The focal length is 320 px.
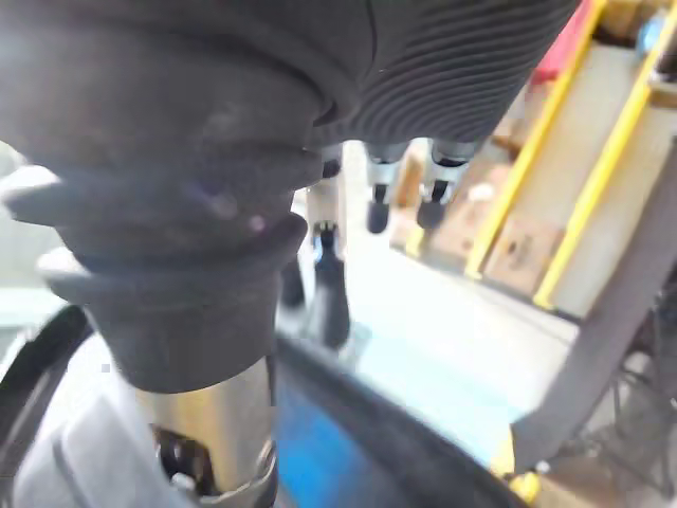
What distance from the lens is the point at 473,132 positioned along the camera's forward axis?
8.8cm

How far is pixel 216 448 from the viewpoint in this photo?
9.0 cm

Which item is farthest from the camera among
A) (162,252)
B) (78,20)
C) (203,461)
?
(203,461)

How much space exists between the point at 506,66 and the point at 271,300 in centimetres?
7.2

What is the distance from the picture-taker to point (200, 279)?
0.214ft

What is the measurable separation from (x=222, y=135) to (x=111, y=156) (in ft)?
0.054

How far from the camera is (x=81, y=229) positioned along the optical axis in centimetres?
5.5

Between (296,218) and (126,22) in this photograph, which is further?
(296,218)

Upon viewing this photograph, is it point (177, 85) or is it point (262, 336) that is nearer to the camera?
point (177, 85)

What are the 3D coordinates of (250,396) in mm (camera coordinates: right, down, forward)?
(-22, 36, 88)

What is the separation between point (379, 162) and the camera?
139 millimetres

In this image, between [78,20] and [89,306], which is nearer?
[78,20]

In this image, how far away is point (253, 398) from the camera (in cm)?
8.9

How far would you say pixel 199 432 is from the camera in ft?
0.281

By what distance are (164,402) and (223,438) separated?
0.021 m

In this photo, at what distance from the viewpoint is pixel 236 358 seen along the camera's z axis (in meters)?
0.080

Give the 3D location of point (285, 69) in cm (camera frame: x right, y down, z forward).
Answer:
(-0.7, -3.1, 5.0)

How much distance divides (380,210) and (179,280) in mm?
170

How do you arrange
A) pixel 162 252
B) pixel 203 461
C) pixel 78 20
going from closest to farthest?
pixel 78 20 < pixel 162 252 < pixel 203 461

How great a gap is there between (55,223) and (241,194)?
0.031 m

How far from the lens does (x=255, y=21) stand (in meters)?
0.041

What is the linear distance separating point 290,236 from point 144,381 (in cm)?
4.9

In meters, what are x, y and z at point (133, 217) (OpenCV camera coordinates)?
(-0.033, -0.008, 0.054)
